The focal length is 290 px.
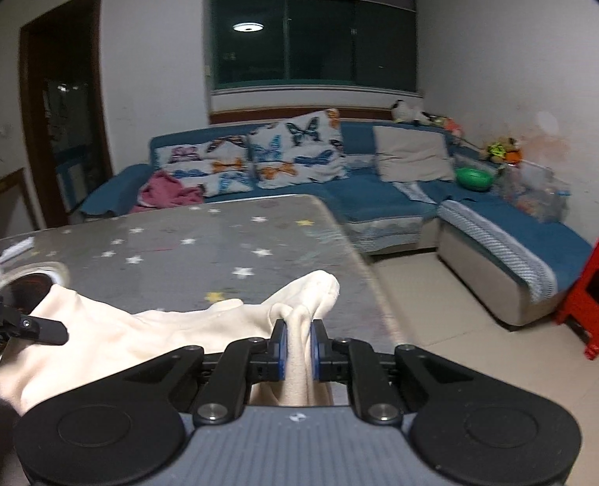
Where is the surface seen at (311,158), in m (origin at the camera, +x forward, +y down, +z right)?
(1.815, -0.545, 0.079)

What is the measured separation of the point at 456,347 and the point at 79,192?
147.81 inches

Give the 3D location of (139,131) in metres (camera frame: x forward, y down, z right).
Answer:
(1.754, -0.814, -1.143)

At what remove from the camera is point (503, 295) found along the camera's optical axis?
3.475ft

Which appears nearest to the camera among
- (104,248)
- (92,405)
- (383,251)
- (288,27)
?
(92,405)

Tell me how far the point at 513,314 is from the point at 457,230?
21.06 inches

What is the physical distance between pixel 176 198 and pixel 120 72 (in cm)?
117.3

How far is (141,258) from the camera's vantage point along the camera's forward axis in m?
0.422

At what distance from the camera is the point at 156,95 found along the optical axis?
1.670m

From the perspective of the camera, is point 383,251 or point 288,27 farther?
point 288,27

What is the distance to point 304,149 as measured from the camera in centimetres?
180.1

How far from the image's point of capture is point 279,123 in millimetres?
1757

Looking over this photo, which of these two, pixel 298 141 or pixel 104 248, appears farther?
pixel 298 141

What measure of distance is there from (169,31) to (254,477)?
2.266 meters

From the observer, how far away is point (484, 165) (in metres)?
1.682

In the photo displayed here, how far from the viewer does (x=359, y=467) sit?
0.038 metres

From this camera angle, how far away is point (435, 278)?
4.685ft

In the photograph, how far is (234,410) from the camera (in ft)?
0.179

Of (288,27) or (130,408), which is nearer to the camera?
(130,408)

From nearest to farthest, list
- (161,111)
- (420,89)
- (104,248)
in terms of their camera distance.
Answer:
(104,248) → (161,111) → (420,89)

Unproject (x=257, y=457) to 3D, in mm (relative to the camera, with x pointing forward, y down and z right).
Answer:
(41, 38, -7)

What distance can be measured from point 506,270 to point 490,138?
4.407ft

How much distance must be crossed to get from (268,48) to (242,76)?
36.4 cm
